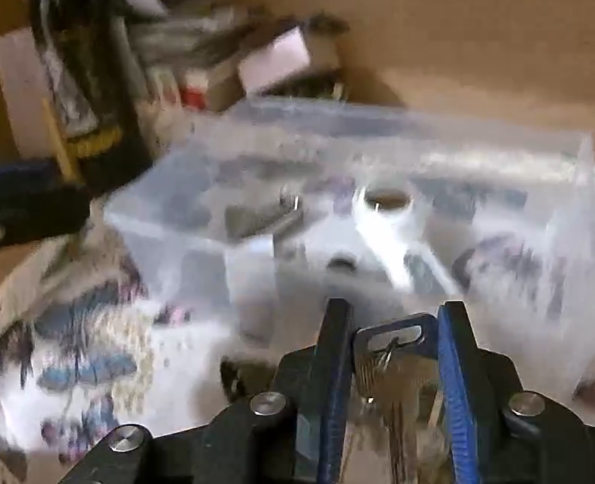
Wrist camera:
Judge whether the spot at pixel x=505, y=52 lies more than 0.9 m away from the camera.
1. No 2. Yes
1
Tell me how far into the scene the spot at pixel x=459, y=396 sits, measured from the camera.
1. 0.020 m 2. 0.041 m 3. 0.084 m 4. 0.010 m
3
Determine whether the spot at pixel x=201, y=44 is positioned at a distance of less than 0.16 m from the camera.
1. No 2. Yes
1
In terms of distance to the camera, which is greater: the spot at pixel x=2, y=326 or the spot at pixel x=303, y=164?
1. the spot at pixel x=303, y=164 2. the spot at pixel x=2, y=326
1
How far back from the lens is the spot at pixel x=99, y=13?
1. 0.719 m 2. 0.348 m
2
